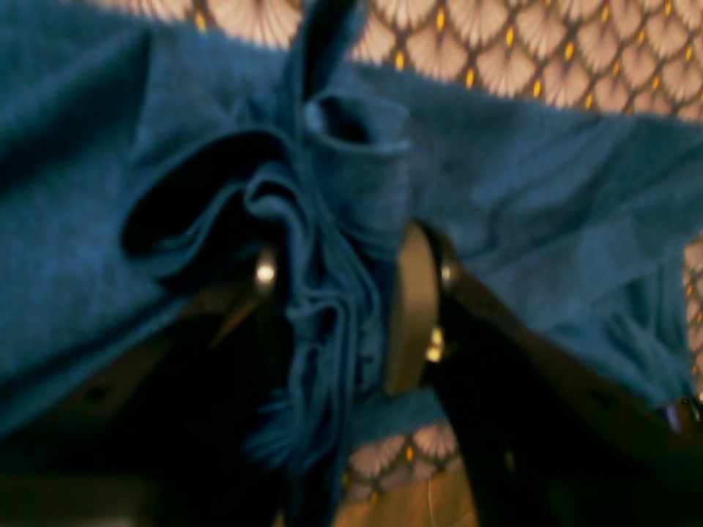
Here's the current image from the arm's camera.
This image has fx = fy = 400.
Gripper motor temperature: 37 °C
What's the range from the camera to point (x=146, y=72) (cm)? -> 11.2 centimeters
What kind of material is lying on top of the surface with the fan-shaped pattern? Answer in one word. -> Fabric
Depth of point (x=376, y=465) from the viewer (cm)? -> 18.9 centimeters
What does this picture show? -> A dark gripper is pinching a bunched-up piece of blue fabric that lies over a surface with a fan-shaped pattern.
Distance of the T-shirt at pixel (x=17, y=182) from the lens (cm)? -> 10.6 centimeters
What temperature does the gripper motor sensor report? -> The gripper motor temperature is 37 °C.
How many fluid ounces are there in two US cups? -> Two US cups hold 16 US fluid ounces.
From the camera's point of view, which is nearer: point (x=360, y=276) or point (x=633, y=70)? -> point (x=360, y=276)
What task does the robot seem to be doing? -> Handling or folding cloth
